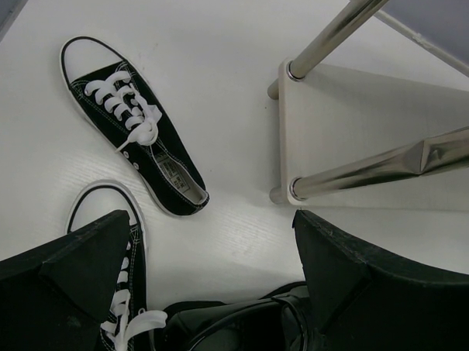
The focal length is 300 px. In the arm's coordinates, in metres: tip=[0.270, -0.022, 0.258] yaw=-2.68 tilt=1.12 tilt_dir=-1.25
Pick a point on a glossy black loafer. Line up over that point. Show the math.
Glossy black loafer: pixel (244, 333)
Going straight down, the gripper lands at: (161, 235)
Offset right in the picture ≈ 0.099 m
Offset up in the picture ≈ -0.116 m
Picture right, in the arm's axes = (cos(yaw), sin(yaw)) = (cos(-2.68), sin(-2.68)) = (-0.895, -0.445)
Picture up, in the arm's axes = (-sin(yaw), cos(yaw)) = (0.445, -0.895)
Move = offset right * picture right + offset up * picture up = 0.099 * (-0.895, -0.445) + (-0.116) * (0.445, -0.895) = (-0.140, 0.060) m
New position = tip + move = (0.270, -0.022) + (-0.140, 0.060) = (0.130, 0.038) m
Length of the move = sqrt((-0.140)^2 + 0.060^2) = 0.152 m
Lined up already (within 0.02 m)? 0.152 >= 0.02, so no
